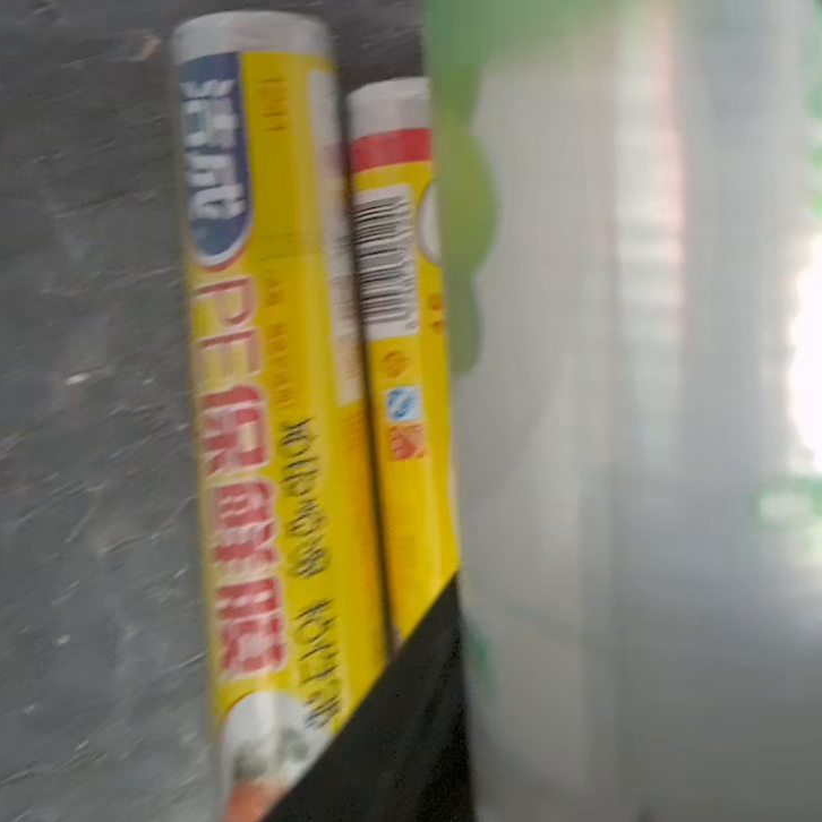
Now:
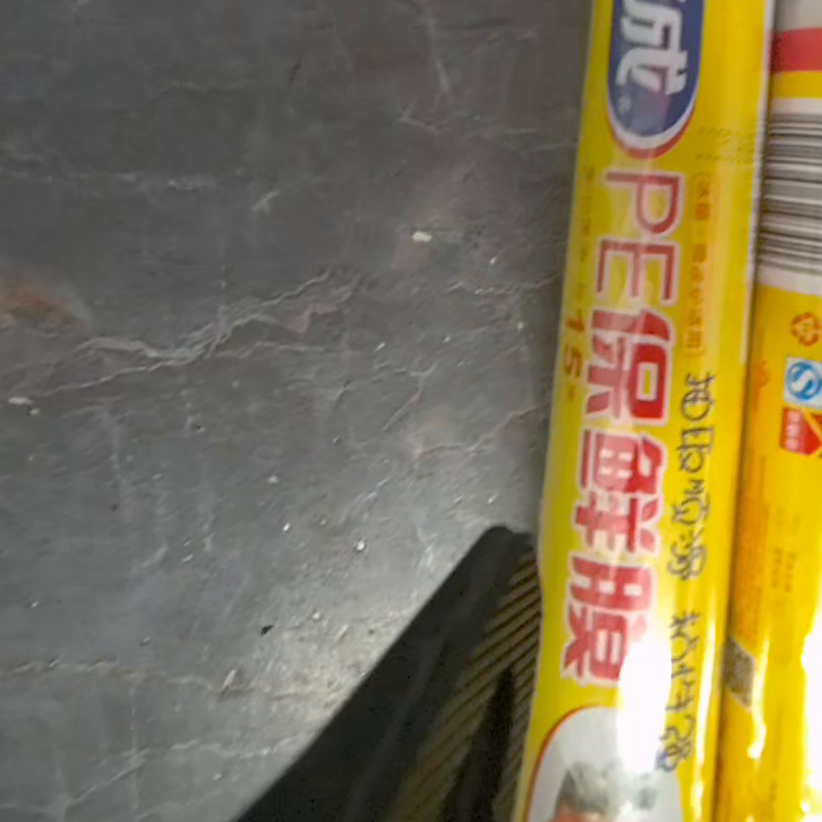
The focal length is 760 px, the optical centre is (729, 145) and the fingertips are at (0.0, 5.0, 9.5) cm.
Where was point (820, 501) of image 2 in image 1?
[423, 490]
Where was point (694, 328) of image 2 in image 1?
[283, 387]
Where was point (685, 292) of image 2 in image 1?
[270, 362]
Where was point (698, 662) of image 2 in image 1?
[334, 638]
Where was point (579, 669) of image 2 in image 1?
[232, 671]
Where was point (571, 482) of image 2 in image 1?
[206, 532]
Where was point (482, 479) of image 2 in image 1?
[168, 558]
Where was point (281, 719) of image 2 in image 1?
[11, 801]
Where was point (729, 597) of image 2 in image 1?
[380, 586]
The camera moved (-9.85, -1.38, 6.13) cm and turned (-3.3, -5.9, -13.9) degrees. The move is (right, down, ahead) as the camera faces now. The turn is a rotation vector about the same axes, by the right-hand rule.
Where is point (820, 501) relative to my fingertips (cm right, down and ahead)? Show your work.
In image 1: (423, 490)
Lens distortion: small
Corrected for the turn = (423, 490) rotated by (3.3, 5.9, 13.9) degrees = (452, 358)
Disparity in x = 452 - 820 = -368 px
Pixels from centre = 452 - 729 = -277 px
Depth = (focal length * move right - pixels from centre * move ahead) / disparity = (760 * (-9.85) - (-277) * 6.13) / (-368) = (-7486 - (-1698.01)) / (-368) = -5787.99 / (-368) = 15.7 cm
Right of the camera ≈ 1.9 cm
Down from the camera ≈ 6.9 cm
From the fingertips = (right, down, depth) - fingertips = (1.9, 6.9, 15.7) - (0.0, 5.0, 9.5) = (1.9, 1.9, 6.2) cm
Between the fingers? no
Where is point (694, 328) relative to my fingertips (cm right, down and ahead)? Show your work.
In image 1: (283, 387)
Lens distortion: small
Corrected for the turn = (283, 387) rotated by (3.3, 5.9, 13.9) degrees = (350, 231)
Disparity in x = 350 - 694 = -344 px
Pixels from centre = 350 - 729 = -379 px
Depth = (focal length * move right - pixels from centre * move ahead) / disparity = (760 * (-9.85) - (-379) * 6.13) / (-344) = (-7486 - (-2323.27)) / (-344) = -5162.73 / (-344) = 15.0 cm
Right of the camera ≈ -0.7 cm
Down from the camera ≈ 3.4 cm
From the fingertips = (right, down, depth) - fingertips = (-0.7, 3.4, 15.0) - (0.0, 5.0, 9.5) = (-0.7, -1.6, 5.5) cm
Between the fingers? no
